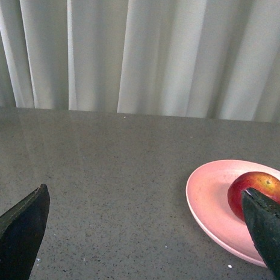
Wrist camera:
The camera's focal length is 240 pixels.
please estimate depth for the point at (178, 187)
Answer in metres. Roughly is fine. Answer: 0.46 m
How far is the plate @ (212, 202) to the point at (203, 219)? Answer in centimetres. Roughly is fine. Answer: 5 cm
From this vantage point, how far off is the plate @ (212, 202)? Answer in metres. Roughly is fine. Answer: 0.43 m
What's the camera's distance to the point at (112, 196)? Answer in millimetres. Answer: 429 mm
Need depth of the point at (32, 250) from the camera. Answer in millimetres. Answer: 83 mm
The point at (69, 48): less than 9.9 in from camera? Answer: no
